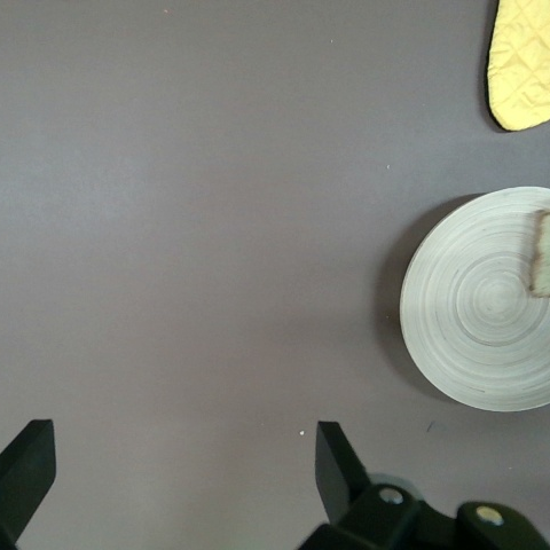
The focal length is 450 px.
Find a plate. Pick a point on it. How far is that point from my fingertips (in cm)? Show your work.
Where the fingertips would meet: at (185, 447), depth ≈ 16.4 cm
Plate: at (493, 344), depth ≈ 60.5 cm
Ahead = object depth - fingertip depth = 60.5 - 16.4 = 44.1 cm
Right of the fingertips ≈ 39.5 cm
Down from the fingertips ≈ 2.6 cm
Distance = sqrt(ahead^2 + right^2 + down^2) = sqrt(44.1^2 + 39.5^2 + 2.6^2) = 59.3 cm
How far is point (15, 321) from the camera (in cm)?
62.4
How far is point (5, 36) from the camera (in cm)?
57.4
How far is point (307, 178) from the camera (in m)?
0.60
